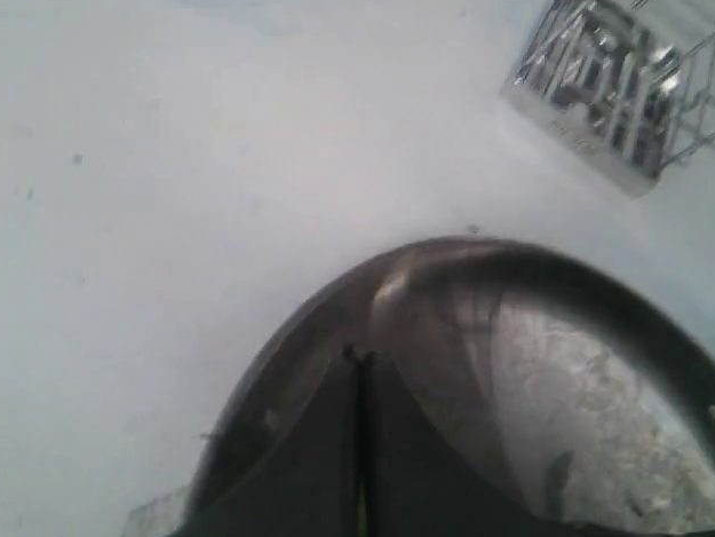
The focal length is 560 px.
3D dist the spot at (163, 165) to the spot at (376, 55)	13.4 cm.
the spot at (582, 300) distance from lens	25.0 cm.
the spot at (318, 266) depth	21.8 cm.
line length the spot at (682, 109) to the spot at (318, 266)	31.1 cm.
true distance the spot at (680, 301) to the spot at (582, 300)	8.3 cm.
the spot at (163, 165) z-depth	21.0 cm.
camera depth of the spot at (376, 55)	28.7 cm.
